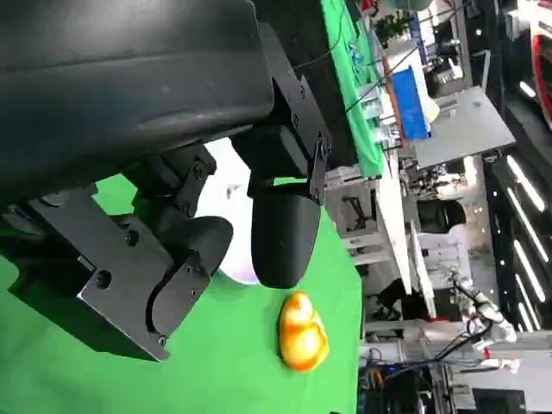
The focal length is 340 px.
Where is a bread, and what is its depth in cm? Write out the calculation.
Position in the image: (301, 329)
Endpoints: (285, 300), (312, 368)
Apparent span = sqrt((312 - 285)**2 + (368 - 300)**2) = 73 px
Actual span ~ 9.6 cm
Depth = focal length * actual span / apparent span = 340 * 9.6 / 73 = 44.7 cm
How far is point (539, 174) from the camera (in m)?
3.785
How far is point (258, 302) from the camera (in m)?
0.420
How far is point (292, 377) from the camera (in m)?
0.454
